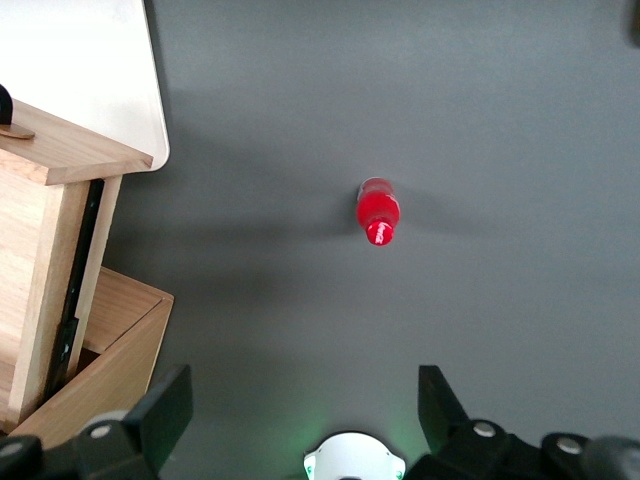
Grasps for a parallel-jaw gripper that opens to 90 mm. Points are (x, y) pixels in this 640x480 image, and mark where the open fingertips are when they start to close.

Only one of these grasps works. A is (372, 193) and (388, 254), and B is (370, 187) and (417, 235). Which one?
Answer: A

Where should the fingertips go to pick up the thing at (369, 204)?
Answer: [[353, 215], [406, 223]]

